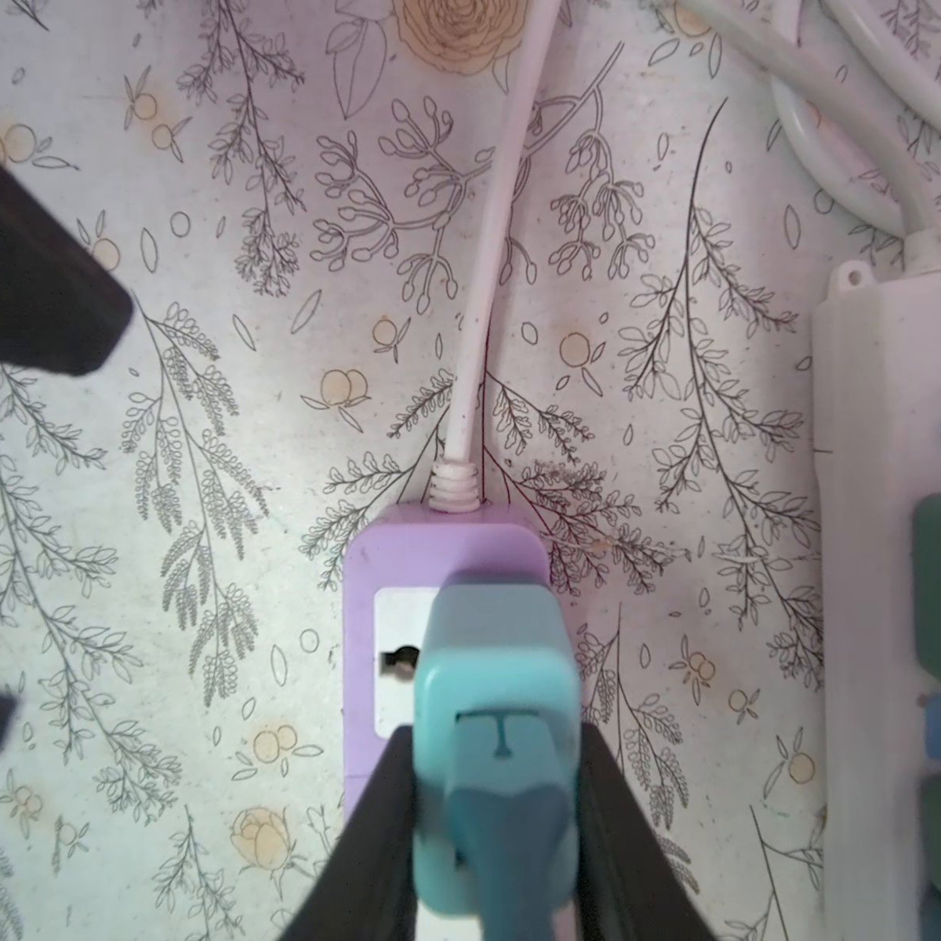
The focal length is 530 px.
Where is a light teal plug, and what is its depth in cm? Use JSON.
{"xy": [498, 674], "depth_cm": 8.0}
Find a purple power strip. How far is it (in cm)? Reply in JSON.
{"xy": [419, 546], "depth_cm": 12.3}
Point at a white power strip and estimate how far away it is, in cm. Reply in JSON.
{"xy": [926, 344], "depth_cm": 12.5}
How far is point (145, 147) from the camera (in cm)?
14.8
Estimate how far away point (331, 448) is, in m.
0.153
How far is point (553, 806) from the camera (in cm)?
6.7
